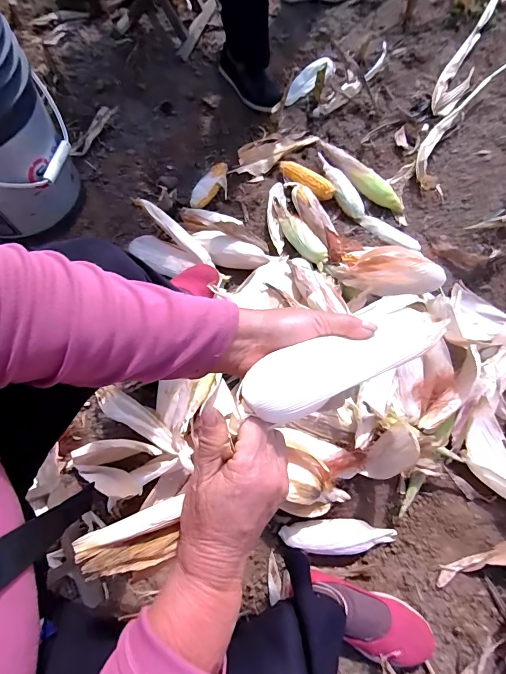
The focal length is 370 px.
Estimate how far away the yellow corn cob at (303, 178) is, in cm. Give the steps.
Edge pixels: (279, 163), (333, 196)
True size ≈ 16.5 cm
Size in the image = sqrt((333 - 279)^2 + (196 - 163)^2) = 63 px
Distance from the camera = focal length * true size / size in the image = 370 * 16.5 / 63 = 96.9 cm
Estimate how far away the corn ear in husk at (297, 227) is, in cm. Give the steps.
Edge pixels: (268, 194), (321, 271)
True size ≈ 22.5 cm
Size in the image = sqrt((321 - 268)^2 + (271 - 194)^2) = 93 px
Distance from the camera = focal length * true size / size in the image = 370 * 22.5 / 93 = 89.5 cm
